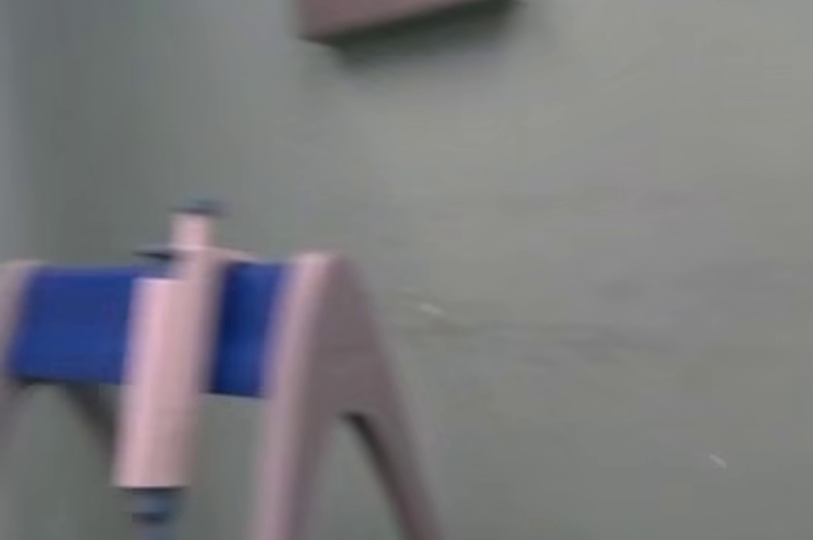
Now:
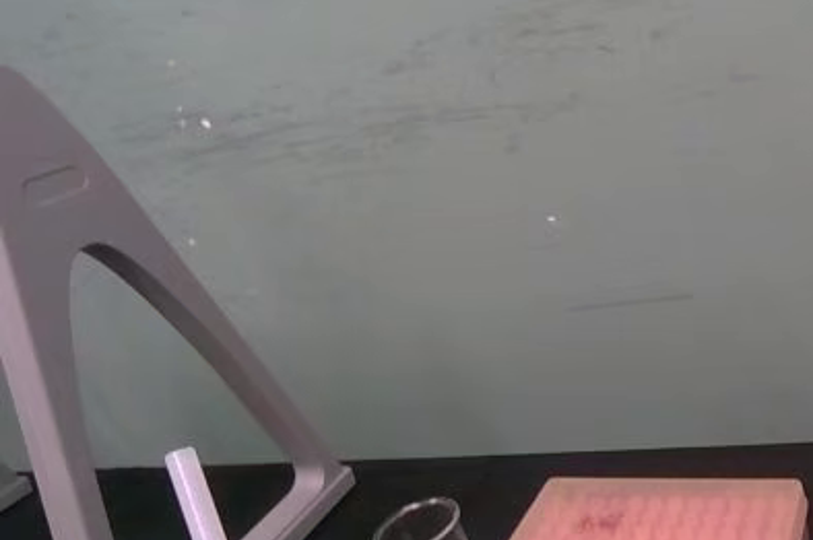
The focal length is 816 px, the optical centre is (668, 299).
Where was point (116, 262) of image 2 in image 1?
[361, 432]
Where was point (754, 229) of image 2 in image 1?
out of view
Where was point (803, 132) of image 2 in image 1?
out of view
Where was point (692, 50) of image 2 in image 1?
out of view
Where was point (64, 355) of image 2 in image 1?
[305, 505]
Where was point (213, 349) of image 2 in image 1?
[410, 523]
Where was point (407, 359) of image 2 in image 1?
out of view
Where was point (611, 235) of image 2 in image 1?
[768, 484]
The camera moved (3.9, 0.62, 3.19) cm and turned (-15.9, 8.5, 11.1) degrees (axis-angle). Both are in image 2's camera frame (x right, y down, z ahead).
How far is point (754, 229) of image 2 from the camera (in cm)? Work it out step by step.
Match in image 1: out of view, so can't triangulate
Estimated depth: about 66.9 cm
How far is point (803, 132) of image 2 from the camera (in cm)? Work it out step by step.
Match in image 1: out of view, so can't triangulate
Estimated depth: about 62.3 cm
